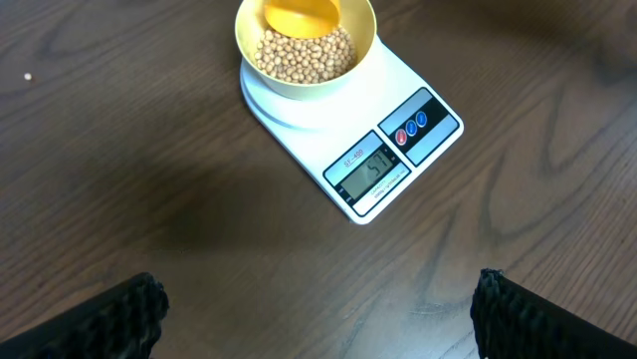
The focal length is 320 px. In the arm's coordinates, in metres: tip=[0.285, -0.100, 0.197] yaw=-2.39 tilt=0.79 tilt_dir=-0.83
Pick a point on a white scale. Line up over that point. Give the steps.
White scale: at (368, 150)
Spot straight below the gripper: (316, 292)
Offset right in the picture ≈ 0.048 m
Offset up in the picture ≈ 0.128 m
Picture right, in the arm's axes = (cos(yaw), sin(yaw)) = (cos(-2.39), sin(-2.39)) = (-0.731, -0.683)
Picture up, in the arm's axes = (-sin(yaw), cos(yaw)) = (0.683, -0.731)
Move = offset right × picture right + offset up × picture up = 0.048 × (-0.731, -0.683) + 0.128 × (0.683, -0.731) = (0.052, -0.126) m
Target = tip + move = (0.285, -0.100) + (0.052, -0.126) = (0.337, -0.226) m
Length of the move = √(0.052² + (-0.126)²) = 0.136 m
Lined up before the move (within 0.02 m)? 0.136 ≥ 0.02, so no
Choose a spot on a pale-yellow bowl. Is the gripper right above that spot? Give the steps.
Pale-yellow bowl: at (307, 45)
Spot straight below the gripper: (316, 292)
Offset right in the picture ≈ -0.011 m
Offset up in the picture ≈ 0.220 m
Picture right, in the arm's axes = (cos(yaw), sin(yaw)) = (cos(-2.39), sin(-2.39)) = (-0.731, -0.683)
Picture up, in the arm's axes = (-sin(yaw), cos(yaw)) = (0.683, -0.731)
Move = offset right × picture right + offset up × picture up = -0.011 × (-0.731, -0.683) + 0.220 × (0.683, -0.731) = (0.158, -0.153) m
Target = tip + move = (0.285, -0.100) + (0.158, -0.153) = (0.443, -0.253) m
Length of the move = √(0.158² + (-0.153)²) = 0.220 m
Lined up (within 0.02 m)? 0.220 ≥ 0.02, so no
